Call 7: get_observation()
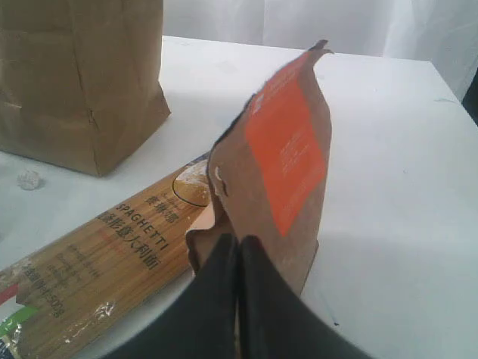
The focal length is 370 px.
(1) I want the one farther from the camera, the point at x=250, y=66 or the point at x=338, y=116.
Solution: point at x=250, y=66
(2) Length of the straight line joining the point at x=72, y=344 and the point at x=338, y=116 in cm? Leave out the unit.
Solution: 39.5
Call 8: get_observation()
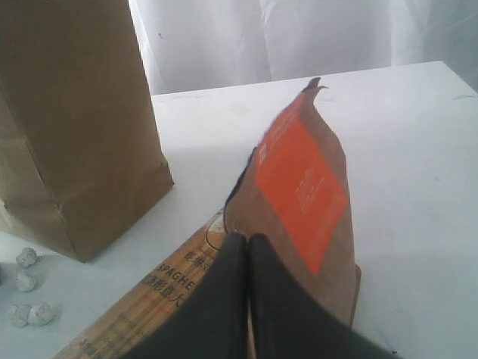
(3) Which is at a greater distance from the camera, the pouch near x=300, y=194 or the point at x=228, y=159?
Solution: point at x=228, y=159
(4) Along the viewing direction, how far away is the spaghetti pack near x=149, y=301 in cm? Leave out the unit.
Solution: 30.6
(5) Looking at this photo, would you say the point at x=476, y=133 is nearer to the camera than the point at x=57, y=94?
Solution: No
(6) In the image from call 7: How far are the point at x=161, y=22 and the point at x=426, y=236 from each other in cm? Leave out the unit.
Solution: 34.5
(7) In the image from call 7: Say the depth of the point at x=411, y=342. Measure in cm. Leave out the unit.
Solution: 25.6
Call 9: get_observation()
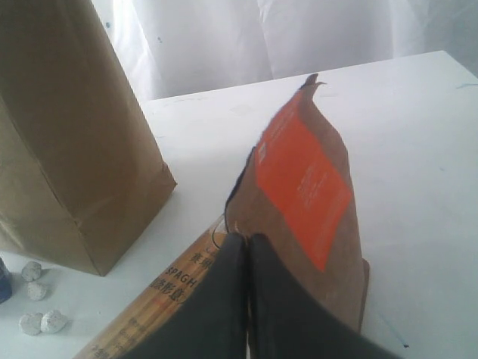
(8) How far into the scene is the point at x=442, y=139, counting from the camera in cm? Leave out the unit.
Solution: 45.1
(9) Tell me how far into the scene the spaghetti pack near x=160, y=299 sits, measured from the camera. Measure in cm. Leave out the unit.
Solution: 31.1
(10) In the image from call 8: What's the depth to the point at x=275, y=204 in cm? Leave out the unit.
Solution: 17.2
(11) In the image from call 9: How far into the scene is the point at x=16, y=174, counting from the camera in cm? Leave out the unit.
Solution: 32.9
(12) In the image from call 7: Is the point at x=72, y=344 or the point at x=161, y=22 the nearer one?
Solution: point at x=72, y=344
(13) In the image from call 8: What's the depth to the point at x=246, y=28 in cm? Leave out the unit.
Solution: 76.7
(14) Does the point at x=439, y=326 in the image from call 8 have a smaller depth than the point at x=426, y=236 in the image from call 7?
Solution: Yes
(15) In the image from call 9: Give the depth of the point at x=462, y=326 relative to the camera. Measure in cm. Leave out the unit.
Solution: 26.6
